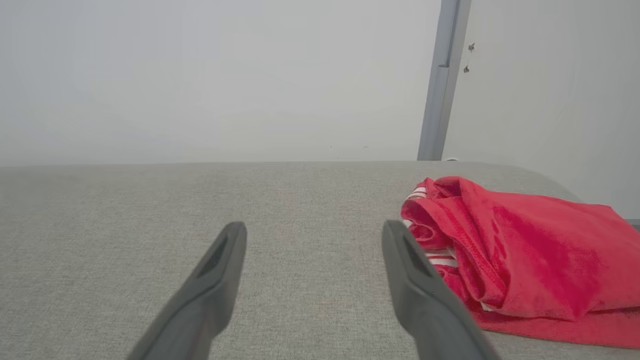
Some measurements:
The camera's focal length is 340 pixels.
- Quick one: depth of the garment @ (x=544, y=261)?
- roughly 23.4 cm
